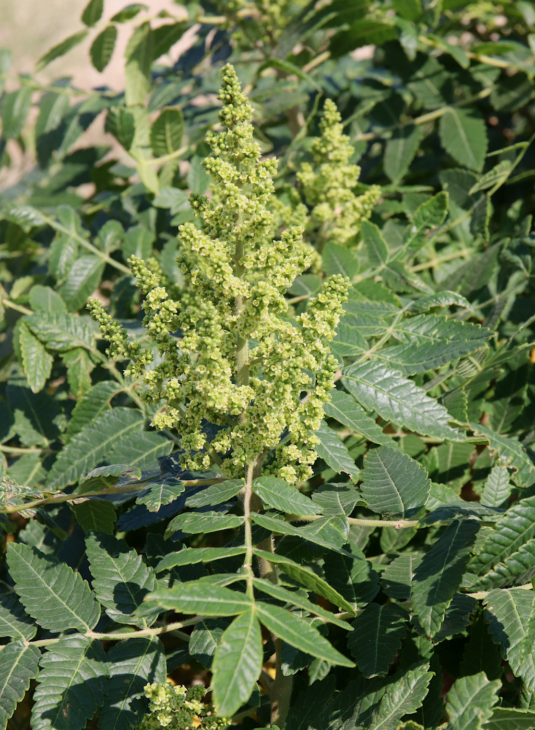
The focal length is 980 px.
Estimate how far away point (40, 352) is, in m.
0.52
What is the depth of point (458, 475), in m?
0.49
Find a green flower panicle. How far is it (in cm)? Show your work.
Position in the image: (237, 319)
Endpoints: (228, 65), (240, 474)
Apparent size = √((240 - 228)² + (474 - 65)²) = 409 px
Real size ≈ 16.0 cm
Distance = focal length · real size / apparent size = 980 · 16.0 / 409 = 38.3 cm
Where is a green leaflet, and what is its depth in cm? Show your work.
Position in the image: (397, 400)
Endpoints: (344, 369), (458, 436)
Apparent size = √((458 - 344)² + (436 - 369)²) = 132 px
Real size ≈ 5.5 cm
Distance = focal length · real size / apparent size = 980 · 5.5 / 132 = 40.8 cm
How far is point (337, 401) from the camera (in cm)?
41.3
